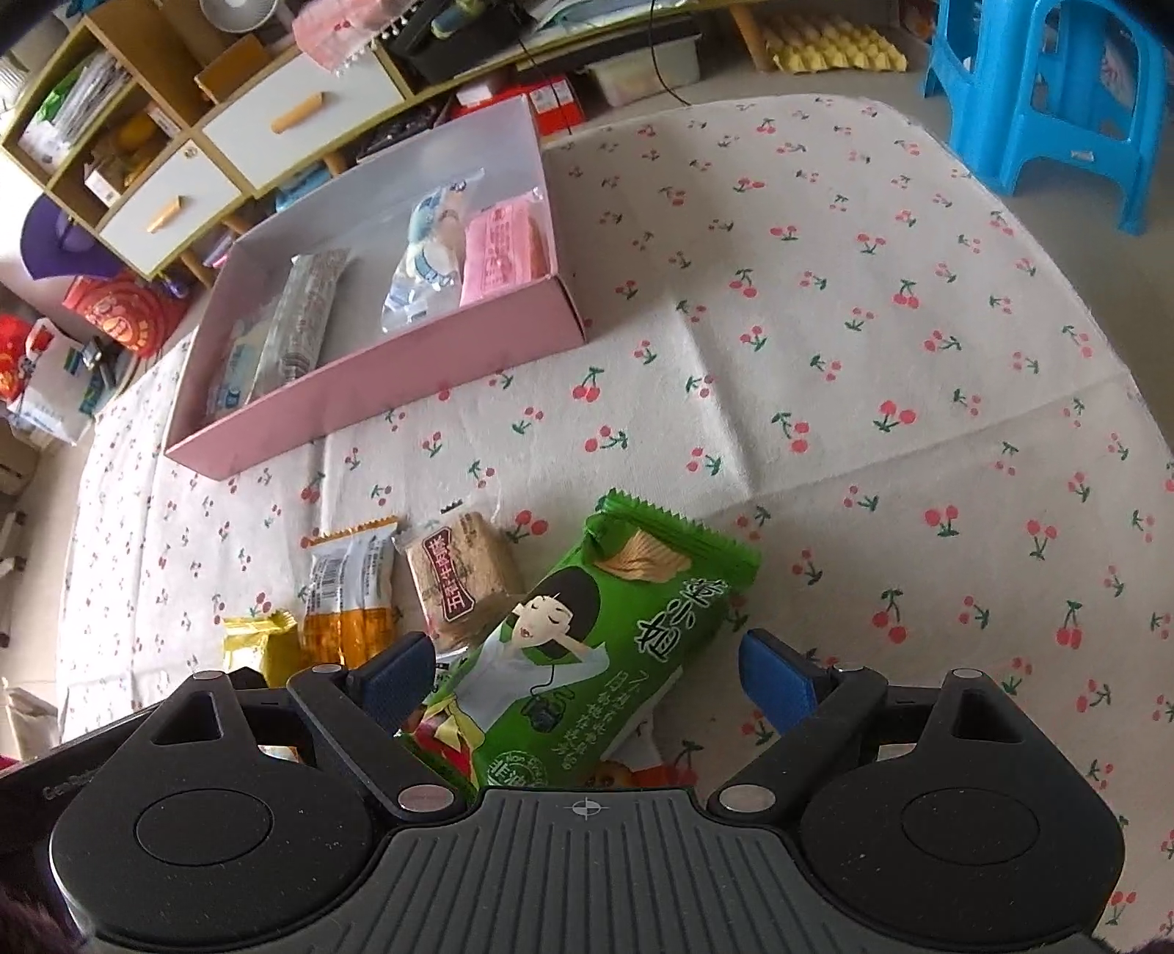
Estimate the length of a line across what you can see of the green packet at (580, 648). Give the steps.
Actual size ≈ 4.6 cm
Edge pixels: (523, 598), (647, 707)
Apparent size = √((647 − 523)² + (707 − 598)²) = 165 px
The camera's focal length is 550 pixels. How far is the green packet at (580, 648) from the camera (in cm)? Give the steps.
Depth = focal length × actual size ÷ apparent size = 550 × 4.6 ÷ 165 = 15.3 cm
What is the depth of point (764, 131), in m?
0.262
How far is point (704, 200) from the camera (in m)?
0.252
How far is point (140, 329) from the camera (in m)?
1.034
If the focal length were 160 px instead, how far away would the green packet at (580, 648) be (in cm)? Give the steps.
Depth = focal length × actual size ÷ apparent size = 160 × 4.6 ÷ 165 = 4.5 cm
